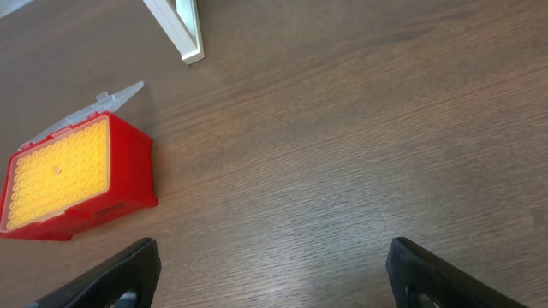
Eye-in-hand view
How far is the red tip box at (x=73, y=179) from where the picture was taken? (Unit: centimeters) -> Somewhere near 24.7 centimeters.
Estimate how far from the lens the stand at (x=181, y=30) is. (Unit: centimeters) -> Close to 30.8 centimeters.
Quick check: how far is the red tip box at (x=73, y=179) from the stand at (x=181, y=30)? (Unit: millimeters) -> They're about 187 millimeters apart.
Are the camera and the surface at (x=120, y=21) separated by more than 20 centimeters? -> Yes
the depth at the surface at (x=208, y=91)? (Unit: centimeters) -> Close to 31.3 centimeters.
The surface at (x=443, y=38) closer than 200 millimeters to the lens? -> No
